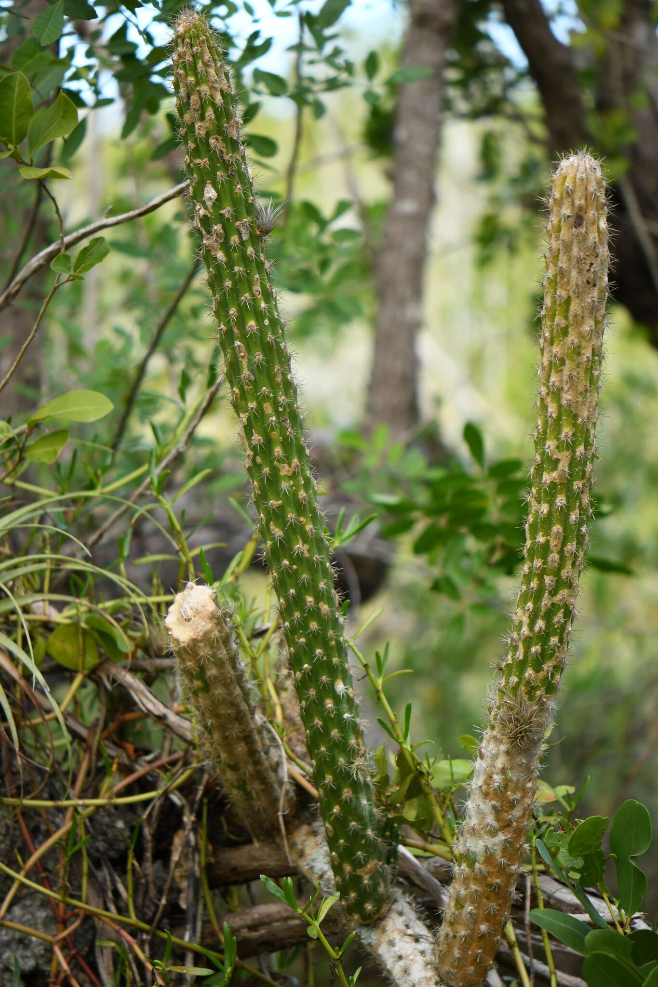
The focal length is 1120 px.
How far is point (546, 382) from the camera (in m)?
0.536
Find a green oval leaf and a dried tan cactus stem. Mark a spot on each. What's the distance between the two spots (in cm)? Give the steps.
Green oval leaf: at (628, 850), depth ≈ 56.4 cm
Dried tan cactus stem: at (228, 711), depth ≈ 59.3 cm
Gap across the image ≈ 21.5 cm
Depth gap = 59.3 − 56.4 = 2.9 cm
Total distance = √(gap across the image² + depth gap²) = √(21.5² + 2.9²) = 21.7 cm
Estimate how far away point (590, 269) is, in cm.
52.2
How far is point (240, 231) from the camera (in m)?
0.567
